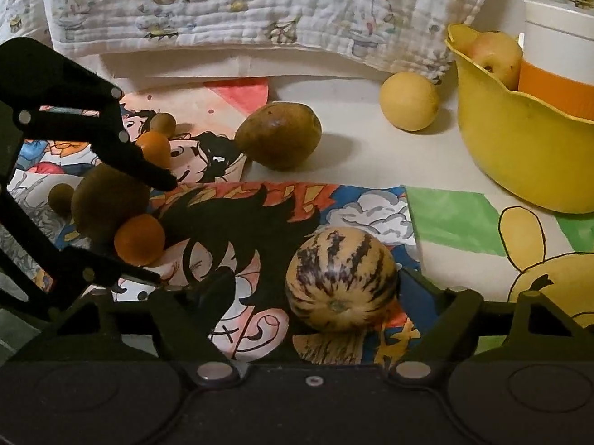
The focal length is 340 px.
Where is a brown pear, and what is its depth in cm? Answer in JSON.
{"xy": [278, 136], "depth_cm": 24.3}
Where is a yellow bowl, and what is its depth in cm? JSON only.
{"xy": [541, 160], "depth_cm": 18.8}
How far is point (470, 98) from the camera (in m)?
0.227
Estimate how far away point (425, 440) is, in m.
0.038
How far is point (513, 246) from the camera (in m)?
0.204
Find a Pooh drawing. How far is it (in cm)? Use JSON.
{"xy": [582, 287], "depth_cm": 17.0}
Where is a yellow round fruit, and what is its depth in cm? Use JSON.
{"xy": [408, 102], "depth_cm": 29.3}
